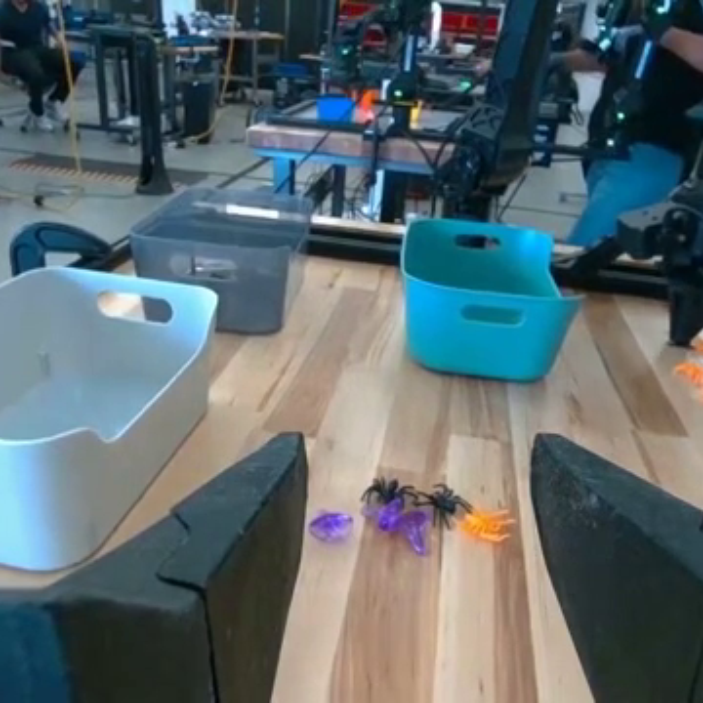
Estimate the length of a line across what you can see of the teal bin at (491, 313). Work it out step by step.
Real size: about 12.9 cm
Opposite edges: (405, 291), (576, 310)
Size in pixels = sqrt((576 - 405)^2 + (310 - 291)^2) = 172 px
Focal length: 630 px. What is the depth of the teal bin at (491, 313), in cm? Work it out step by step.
Distance = focal length * real size / size in pixels = 630 * 12.9 / 172 = 47.2 cm
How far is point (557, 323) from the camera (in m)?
0.48
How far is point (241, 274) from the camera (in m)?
0.52
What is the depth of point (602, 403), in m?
0.50
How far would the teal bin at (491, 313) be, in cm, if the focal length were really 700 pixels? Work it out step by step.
Distance = focal length * real size / size in pixels = 700 * 12.9 / 172 = 52.5 cm
